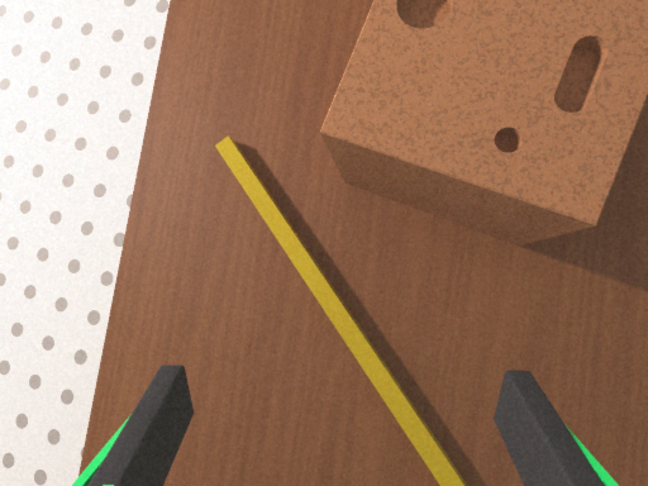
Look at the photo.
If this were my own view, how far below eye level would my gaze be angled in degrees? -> 78
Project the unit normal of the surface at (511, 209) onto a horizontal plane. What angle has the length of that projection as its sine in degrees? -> 90
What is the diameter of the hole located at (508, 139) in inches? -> 0.3
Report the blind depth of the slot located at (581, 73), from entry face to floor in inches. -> 0.2
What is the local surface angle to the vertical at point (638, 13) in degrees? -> 90
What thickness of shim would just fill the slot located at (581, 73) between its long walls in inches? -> 0.4
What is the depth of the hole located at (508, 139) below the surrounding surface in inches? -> 0.2
